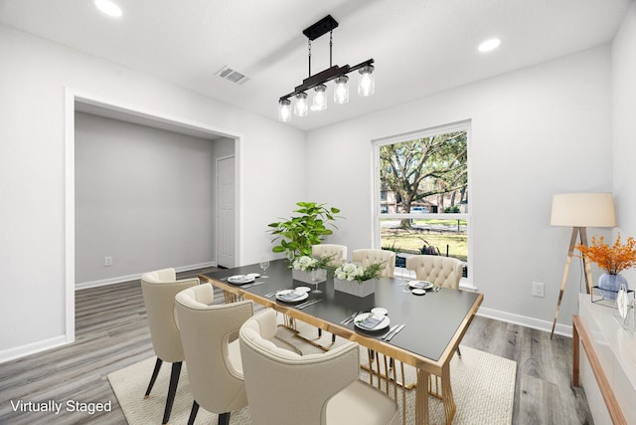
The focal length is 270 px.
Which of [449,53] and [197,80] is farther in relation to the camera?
[197,80]

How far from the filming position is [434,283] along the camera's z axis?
2.24m

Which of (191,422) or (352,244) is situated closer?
(191,422)

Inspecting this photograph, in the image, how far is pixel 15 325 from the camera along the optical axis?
2289mm

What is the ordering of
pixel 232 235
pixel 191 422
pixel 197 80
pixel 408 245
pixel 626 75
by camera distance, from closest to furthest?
pixel 191 422 → pixel 626 75 → pixel 197 80 → pixel 408 245 → pixel 232 235

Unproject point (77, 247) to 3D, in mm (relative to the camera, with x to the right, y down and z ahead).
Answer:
(-3826, 552, 4246)

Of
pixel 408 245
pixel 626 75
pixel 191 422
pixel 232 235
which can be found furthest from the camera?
pixel 232 235

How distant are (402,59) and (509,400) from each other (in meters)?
2.94

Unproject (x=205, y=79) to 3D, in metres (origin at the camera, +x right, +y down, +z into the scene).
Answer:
(-1.32, -1.56, 3.13)

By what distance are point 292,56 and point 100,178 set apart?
396cm

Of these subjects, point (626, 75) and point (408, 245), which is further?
point (408, 245)

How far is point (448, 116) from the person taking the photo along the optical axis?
3.35 metres

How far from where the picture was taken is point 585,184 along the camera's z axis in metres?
2.54

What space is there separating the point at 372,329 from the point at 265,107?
3.57m

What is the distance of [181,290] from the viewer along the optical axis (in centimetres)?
156

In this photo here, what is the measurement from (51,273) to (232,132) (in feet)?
8.25

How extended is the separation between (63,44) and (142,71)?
0.64 meters

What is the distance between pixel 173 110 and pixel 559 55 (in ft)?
13.7

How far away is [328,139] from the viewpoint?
4.64 metres

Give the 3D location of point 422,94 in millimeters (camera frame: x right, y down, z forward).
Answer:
(1353, -1526, 3451)

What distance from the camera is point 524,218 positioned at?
2861 mm

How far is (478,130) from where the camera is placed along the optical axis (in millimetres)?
3148

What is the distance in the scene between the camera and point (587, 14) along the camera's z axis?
206 centimetres
